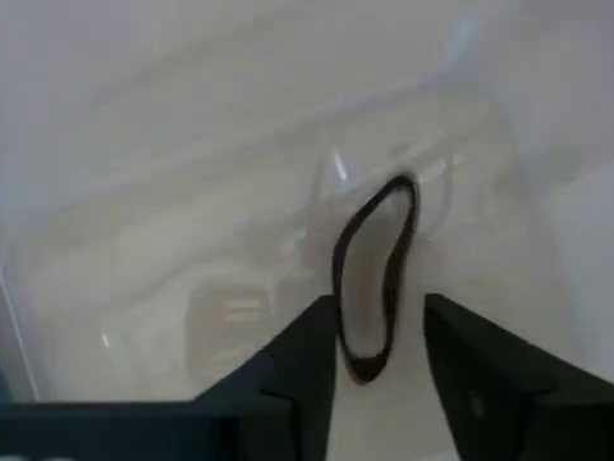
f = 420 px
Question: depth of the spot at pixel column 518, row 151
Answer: 13.6 centimeters

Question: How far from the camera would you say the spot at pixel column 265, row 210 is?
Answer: 14.2 centimeters

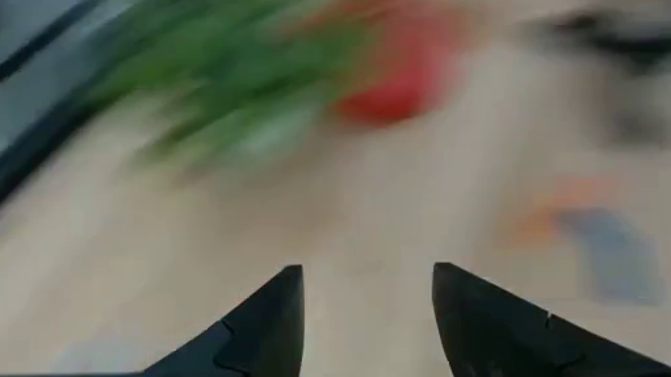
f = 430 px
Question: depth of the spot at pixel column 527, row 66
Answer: 40.2 centimeters

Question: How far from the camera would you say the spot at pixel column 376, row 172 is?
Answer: 33.2 centimeters

